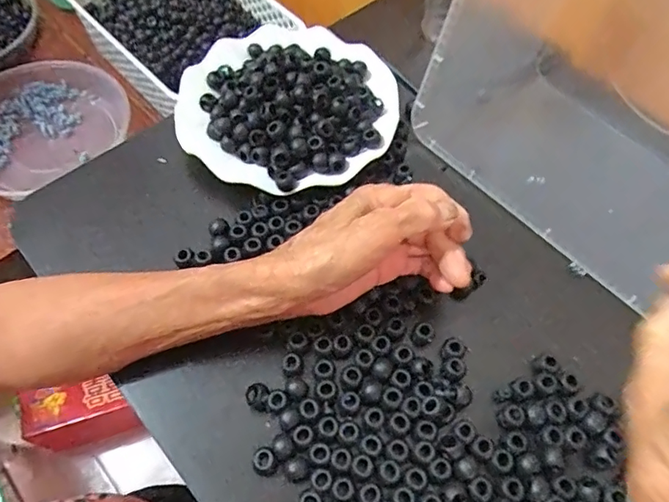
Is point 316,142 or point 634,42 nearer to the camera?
point 316,142

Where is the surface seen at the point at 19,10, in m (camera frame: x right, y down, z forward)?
(-0.555, -0.423, 0.902)

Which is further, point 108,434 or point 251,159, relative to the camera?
point 108,434

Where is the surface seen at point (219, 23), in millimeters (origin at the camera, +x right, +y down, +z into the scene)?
(-156, -309, 695)

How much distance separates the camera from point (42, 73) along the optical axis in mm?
749

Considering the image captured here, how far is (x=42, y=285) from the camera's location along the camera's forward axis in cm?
32.0

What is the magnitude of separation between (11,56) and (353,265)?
718mm

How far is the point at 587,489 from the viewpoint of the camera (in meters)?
0.303

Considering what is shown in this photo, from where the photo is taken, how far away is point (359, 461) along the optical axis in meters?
0.308

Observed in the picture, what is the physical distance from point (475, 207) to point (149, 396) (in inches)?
11.61

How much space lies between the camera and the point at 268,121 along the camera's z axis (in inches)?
15.78

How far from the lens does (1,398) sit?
312 millimetres

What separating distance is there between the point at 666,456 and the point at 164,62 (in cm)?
66.3

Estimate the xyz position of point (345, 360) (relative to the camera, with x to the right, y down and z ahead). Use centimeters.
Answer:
(0.7, 7.3, 33.9)

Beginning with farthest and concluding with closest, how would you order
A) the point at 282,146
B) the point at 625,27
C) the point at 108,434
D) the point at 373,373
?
the point at 108,434 > the point at 625,27 > the point at 282,146 > the point at 373,373

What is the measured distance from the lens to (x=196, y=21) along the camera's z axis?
2.187 feet

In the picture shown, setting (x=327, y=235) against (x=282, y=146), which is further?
(x=282, y=146)

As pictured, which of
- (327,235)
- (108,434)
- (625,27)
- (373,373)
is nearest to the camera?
(327,235)

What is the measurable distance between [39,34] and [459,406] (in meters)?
0.802

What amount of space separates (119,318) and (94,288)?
1.00 inches

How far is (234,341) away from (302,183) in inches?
5.08

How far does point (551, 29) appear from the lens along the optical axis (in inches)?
18.27

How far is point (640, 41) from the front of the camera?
0.472 metres
